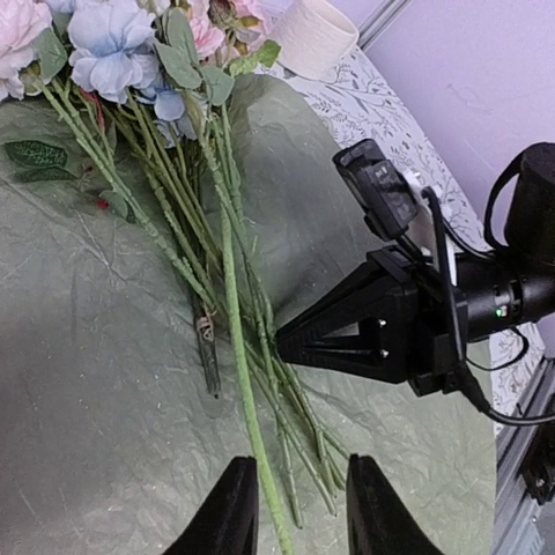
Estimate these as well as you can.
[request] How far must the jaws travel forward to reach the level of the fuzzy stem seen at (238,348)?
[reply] 11.2 cm
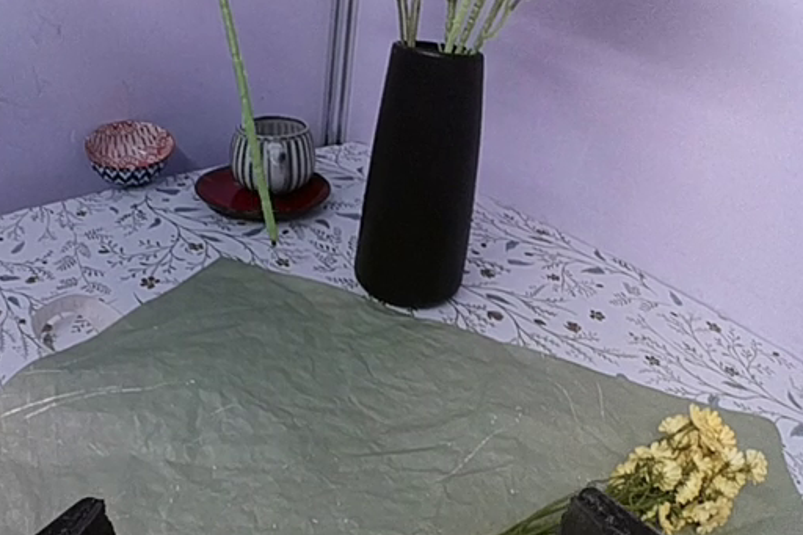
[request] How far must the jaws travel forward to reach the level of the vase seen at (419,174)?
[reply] 32.5 cm
